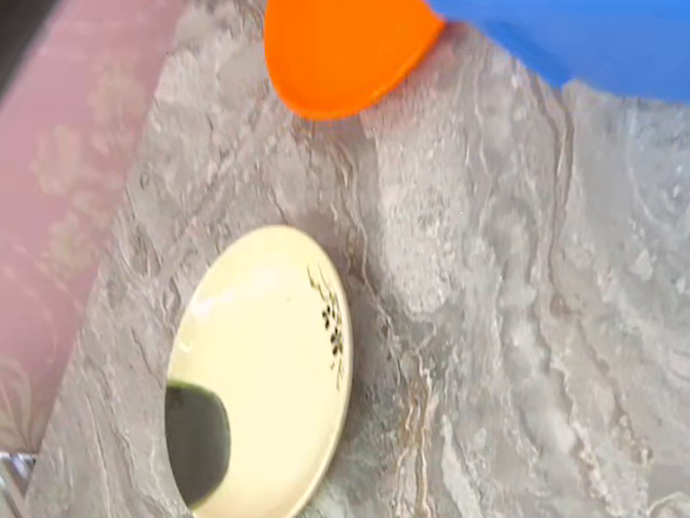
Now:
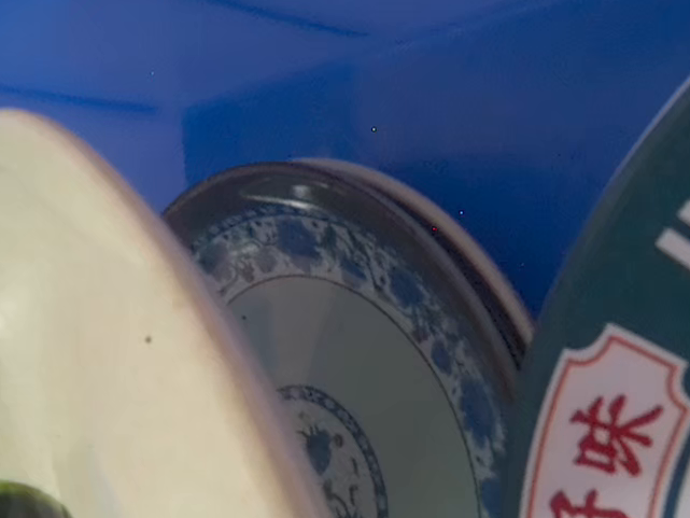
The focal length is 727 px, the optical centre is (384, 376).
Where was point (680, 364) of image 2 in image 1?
out of view
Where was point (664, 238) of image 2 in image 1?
out of view
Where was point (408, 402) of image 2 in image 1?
out of view
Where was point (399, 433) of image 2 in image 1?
out of view
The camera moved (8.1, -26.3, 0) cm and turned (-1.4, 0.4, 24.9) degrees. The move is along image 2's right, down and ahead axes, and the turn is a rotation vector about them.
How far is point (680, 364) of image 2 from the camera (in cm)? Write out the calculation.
Same point in image 1: out of view, so can't triangulate
Depth ≈ 11.2 cm
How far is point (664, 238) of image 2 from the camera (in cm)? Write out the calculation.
Same point in image 1: out of view, so can't triangulate
Depth ≈ 10.6 cm
